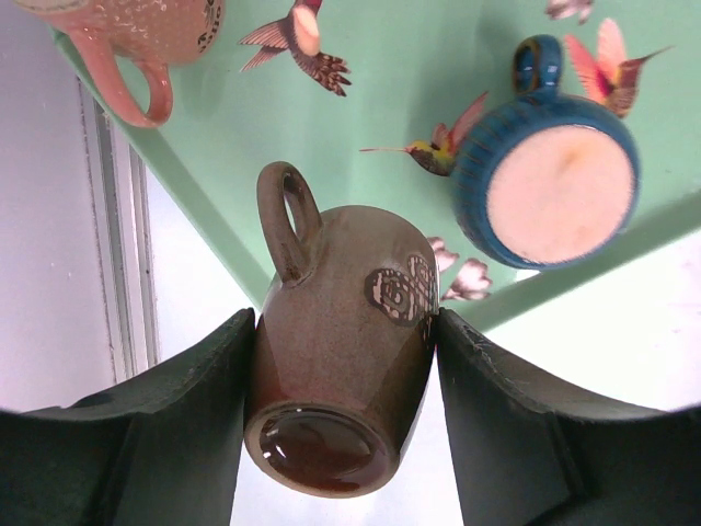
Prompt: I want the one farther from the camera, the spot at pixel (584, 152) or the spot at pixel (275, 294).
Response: The spot at pixel (584, 152).

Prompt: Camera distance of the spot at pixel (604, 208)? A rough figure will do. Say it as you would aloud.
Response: Nineteen centimetres.

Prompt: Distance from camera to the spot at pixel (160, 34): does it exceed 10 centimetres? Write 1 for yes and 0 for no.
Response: 1

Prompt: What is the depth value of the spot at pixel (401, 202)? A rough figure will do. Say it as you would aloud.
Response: Twenty-six centimetres.

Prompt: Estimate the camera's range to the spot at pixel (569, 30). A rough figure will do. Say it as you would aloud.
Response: Twenty-two centimetres.

